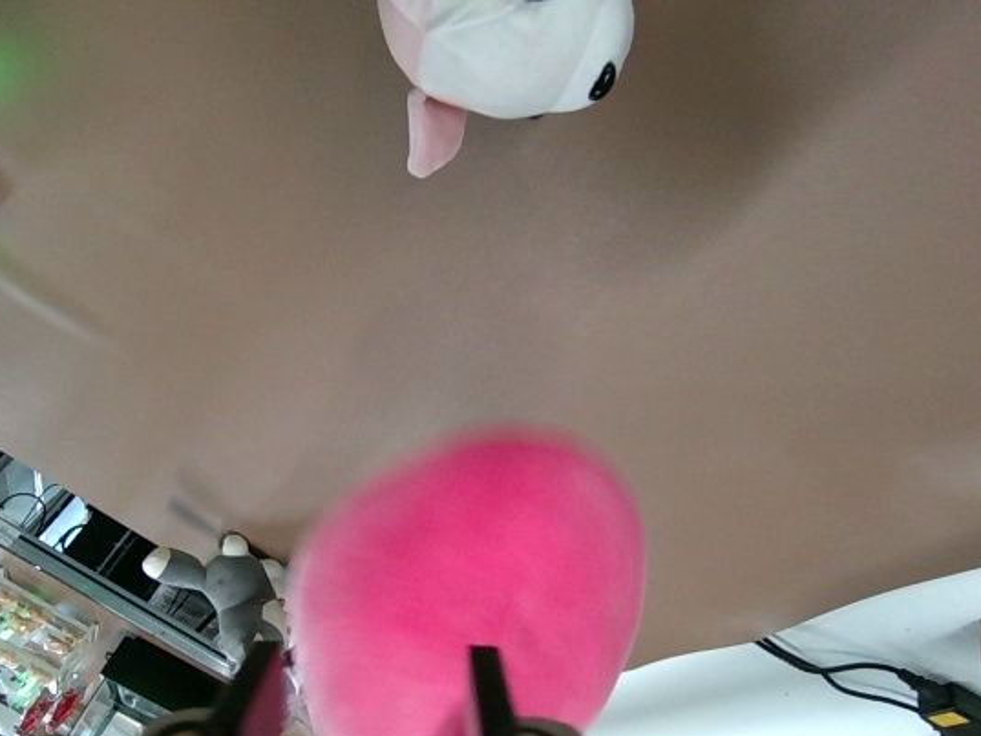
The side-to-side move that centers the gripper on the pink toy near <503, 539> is 0.03 m right.
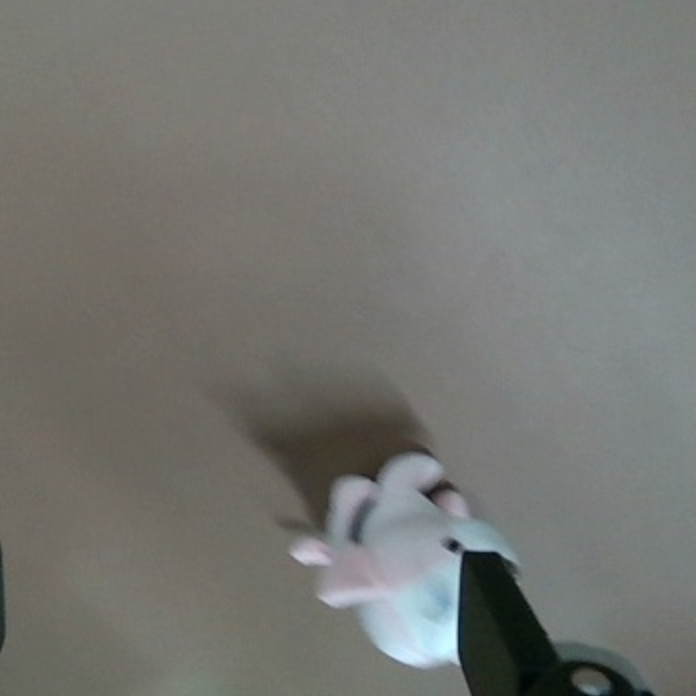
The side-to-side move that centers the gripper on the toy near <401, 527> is 0.10 m right.
